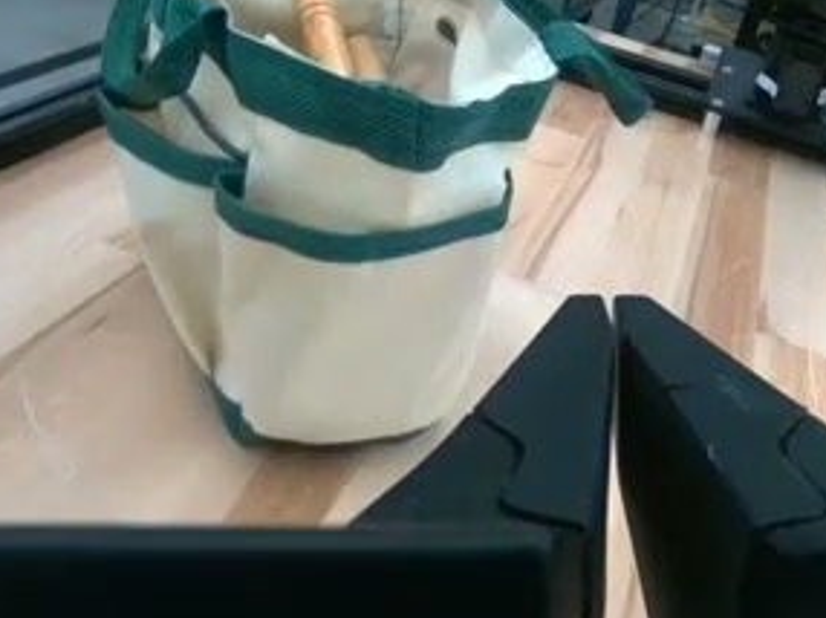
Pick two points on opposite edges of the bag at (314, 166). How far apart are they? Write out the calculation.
Actual size ≈ 14.5 cm
Edge pixels: (108, 30), (489, 281)
Size in the image = sqrt((489 - 108)^2 + (281 - 30)^2) = 456 px
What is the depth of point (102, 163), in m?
0.520
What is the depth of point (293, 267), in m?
0.286
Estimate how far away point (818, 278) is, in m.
0.612
